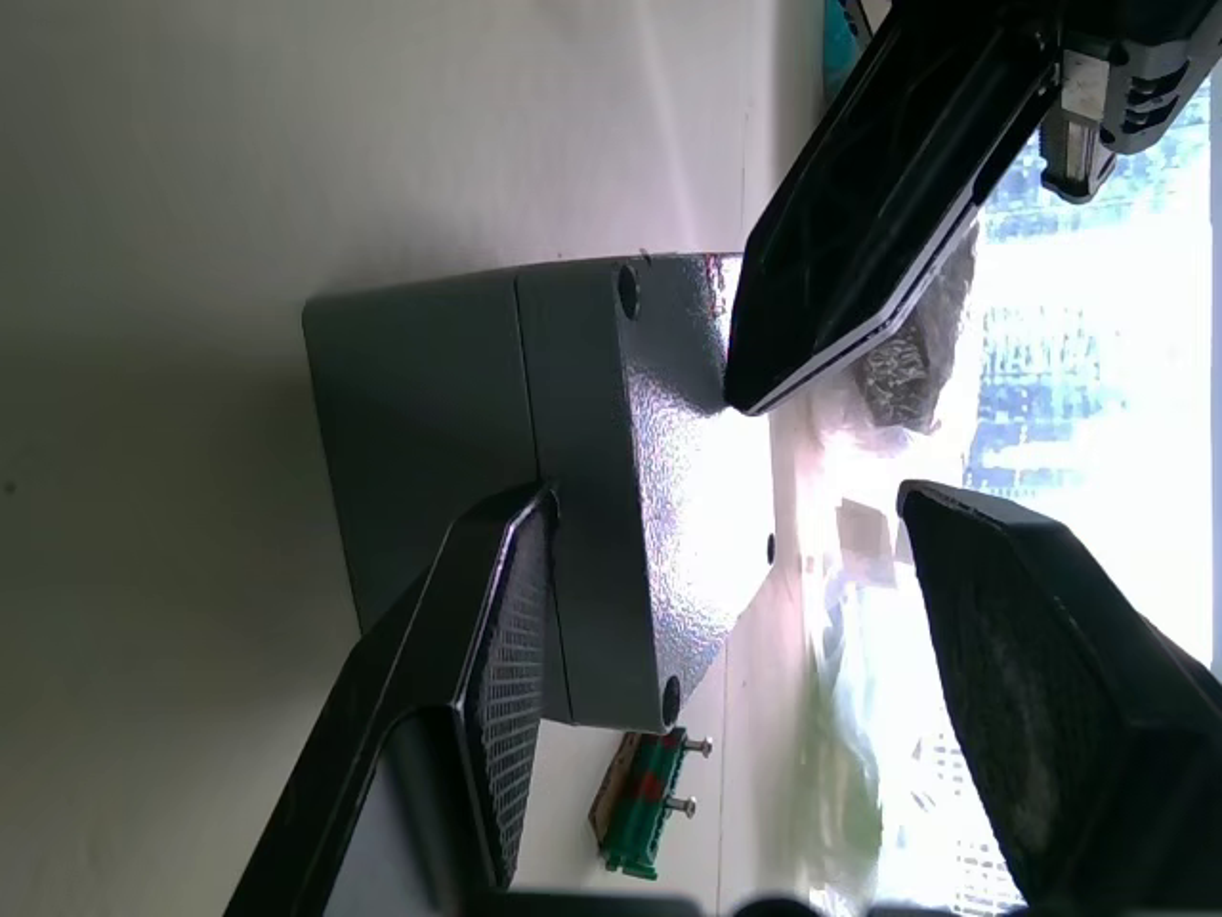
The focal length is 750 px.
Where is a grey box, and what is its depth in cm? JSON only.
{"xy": [569, 373], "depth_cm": 10.2}
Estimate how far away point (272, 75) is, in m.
0.110
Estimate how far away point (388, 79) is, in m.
0.135
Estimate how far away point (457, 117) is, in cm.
15.5
